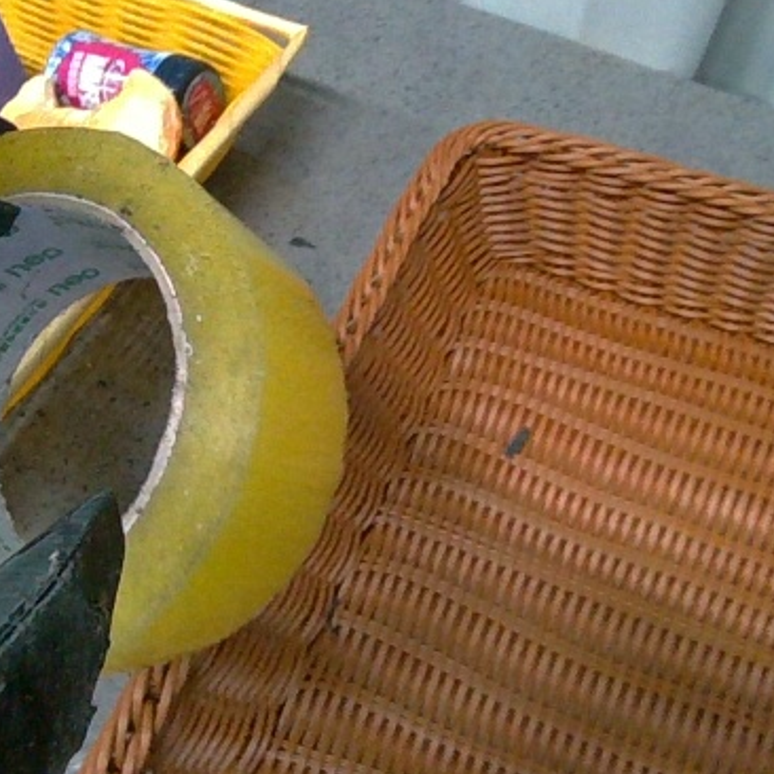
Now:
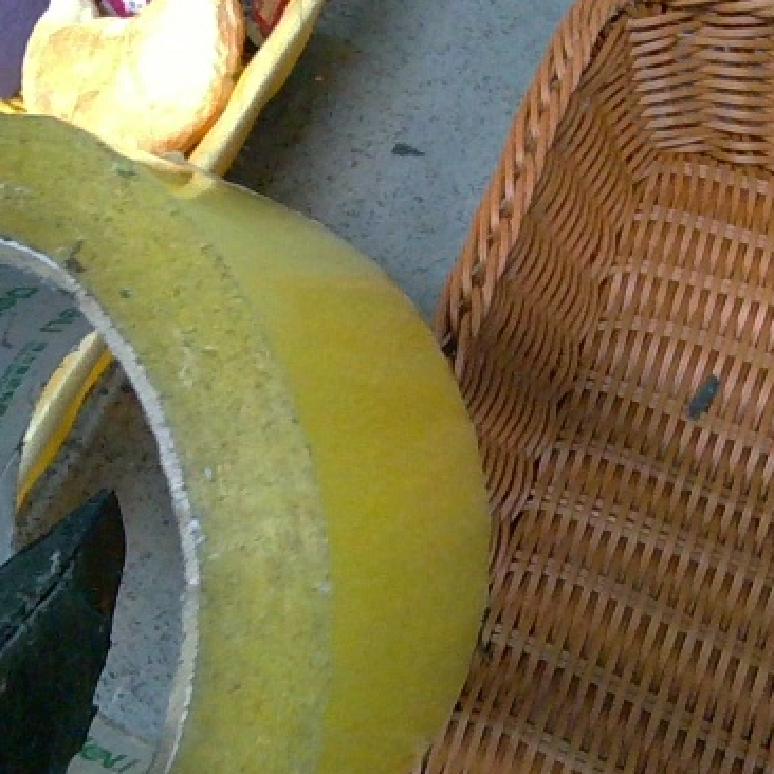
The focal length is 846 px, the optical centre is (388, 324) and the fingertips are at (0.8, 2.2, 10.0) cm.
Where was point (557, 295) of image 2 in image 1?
[411, 355]
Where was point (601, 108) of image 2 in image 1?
[454, 221]
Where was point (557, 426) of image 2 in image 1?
[404, 459]
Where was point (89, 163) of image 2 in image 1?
[140, 158]
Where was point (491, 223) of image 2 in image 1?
[365, 290]
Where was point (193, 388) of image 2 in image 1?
[193, 275]
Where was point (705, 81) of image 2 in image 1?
[532, 209]
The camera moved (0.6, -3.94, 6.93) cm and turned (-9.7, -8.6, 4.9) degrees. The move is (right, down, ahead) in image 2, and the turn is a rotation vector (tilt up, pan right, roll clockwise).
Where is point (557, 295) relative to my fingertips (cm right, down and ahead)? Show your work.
Same point in image 1: (411, 355)
Lens distortion: small
With the camera's turn undone = (411, 355) rotated by (9.7, 8.6, -4.9) degrees = (537, 203)
Shift in y = 203 - 295 = -92 px
Pixels from centre = 203 - 324 = -121 px
Depth = (focal length * move down - pixels from centre * move ahead) / shift = (846 * (-3.94) - (-121) * 6.93) / (-92) = (-3333.24 - (-838.53)) / (-92) = -2494.71 / (-92) = 27.1 cm
Right of the camera = (x - centre x) * depth / focal length = (557 - 388) * 27.1 / 846 = 5.4 cm
Down from the camera = (y - centre y) * depth / focal length = (295 - 324) * 27.1 / 846 = -0.9 cm
From the fingertips = (right, down, depth) - fingertips = (5.4, -0.9, 27.1) - (0.8, 2.2, 10.0) = (4.6, -3.1, 17.1) cm
Between the fingers? no
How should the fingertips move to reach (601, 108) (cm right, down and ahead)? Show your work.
Same point in image 1: (454, 221)
Lens distortion: small
With the camera's turn undone = (454, 221) rotated by (9.7, 8.6, -4.9) degrees = (573, 55)
Shift in y = 55 - 108 = -53 px
Pixels from centre = 55 - 324 = -269 px
Depth = (focal length * move down - pixels from centre * move ahead) / shift = (846 * (-3.94) - (-269) * 6.93) / (-53) = (-3333.24 - (-1864.17)) / (-53) = -1469.07 / (-53) = 27.7 cm
Right of the camera = (x - centre x) * depth / focal length = (601 - 388) * 27.7 / 846 = 7.0 cm
Down from the camera = (y - centre y) * depth / focal length = (108 - 324) * 27.7 / 846 = -7.1 cm
From the fingertips = (right, down, depth) - fingertips = (7.0, -7.1, 27.7) - (0.8, 2.2, 10.0) = (6.2, -9.3, 17.7) cm
Between the fingers? no
